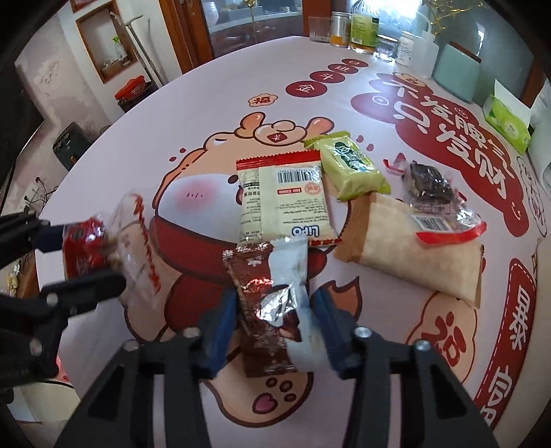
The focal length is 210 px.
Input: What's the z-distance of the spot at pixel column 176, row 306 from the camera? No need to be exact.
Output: 0.13m.
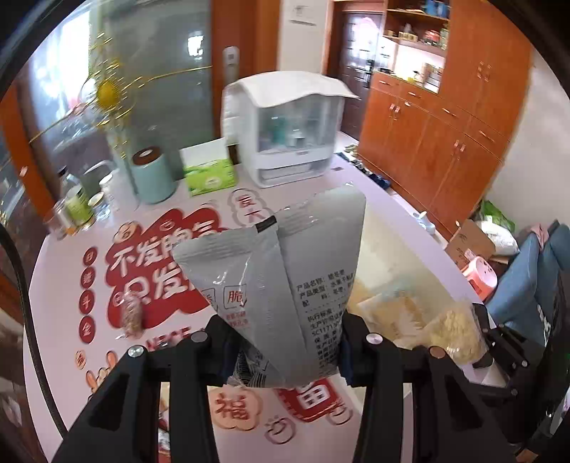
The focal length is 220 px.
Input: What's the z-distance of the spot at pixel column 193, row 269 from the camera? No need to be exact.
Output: 0.09m.
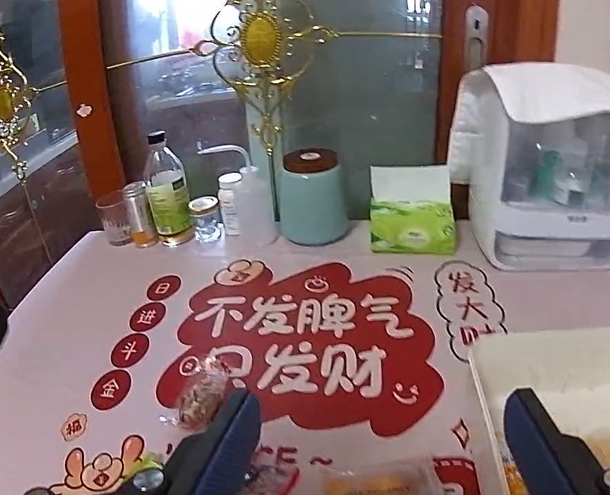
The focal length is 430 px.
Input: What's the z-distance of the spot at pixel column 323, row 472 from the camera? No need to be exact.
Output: 0.34m.
